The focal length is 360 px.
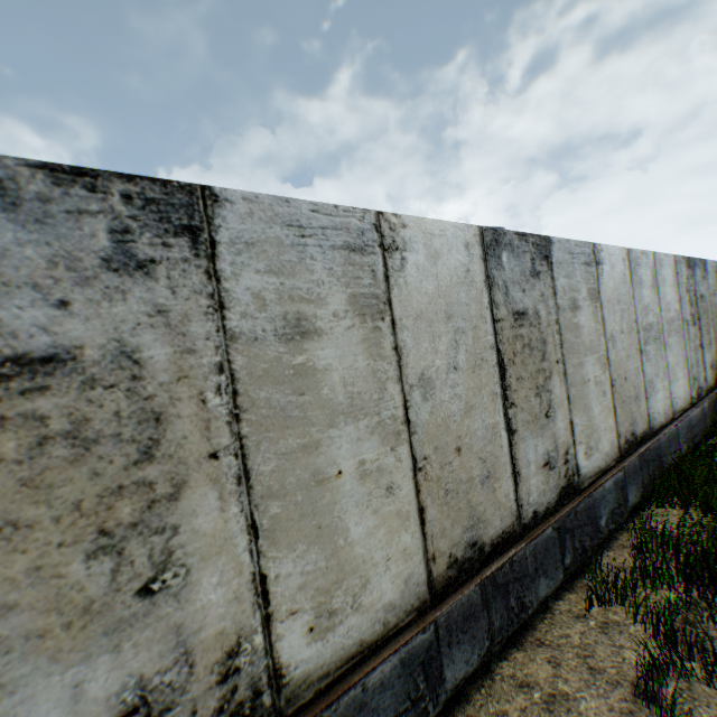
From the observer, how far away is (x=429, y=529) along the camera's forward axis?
2705 mm

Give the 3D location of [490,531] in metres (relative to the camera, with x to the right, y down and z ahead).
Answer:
(1.15, 1.51, 3.12)

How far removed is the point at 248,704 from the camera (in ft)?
6.14

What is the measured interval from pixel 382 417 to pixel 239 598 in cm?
132

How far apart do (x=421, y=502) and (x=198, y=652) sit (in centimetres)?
160

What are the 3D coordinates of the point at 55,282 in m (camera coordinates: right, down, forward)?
(-1.29, -0.32, 1.53)

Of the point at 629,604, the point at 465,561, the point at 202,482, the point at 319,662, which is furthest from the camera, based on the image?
the point at 629,604

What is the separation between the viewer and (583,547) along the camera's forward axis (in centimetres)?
400

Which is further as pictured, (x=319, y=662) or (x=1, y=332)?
(x=319, y=662)

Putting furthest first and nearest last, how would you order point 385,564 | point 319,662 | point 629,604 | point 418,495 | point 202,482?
point 629,604
point 418,495
point 385,564
point 319,662
point 202,482

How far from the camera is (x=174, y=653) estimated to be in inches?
66.7

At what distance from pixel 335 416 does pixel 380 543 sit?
37.3 inches

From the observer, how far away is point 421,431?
8.93 ft

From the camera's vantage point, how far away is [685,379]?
682cm

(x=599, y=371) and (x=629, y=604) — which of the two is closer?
(x=629, y=604)

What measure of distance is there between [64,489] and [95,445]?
20 cm

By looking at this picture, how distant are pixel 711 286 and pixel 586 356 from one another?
23.7 ft

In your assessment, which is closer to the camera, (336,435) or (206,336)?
(206,336)

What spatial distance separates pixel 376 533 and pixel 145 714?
141 cm

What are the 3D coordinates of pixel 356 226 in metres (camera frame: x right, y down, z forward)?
(-0.01, -0.91, 2.48)

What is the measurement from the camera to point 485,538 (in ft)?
10.1

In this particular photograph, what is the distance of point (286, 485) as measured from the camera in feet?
6.78

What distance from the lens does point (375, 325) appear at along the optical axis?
252cm
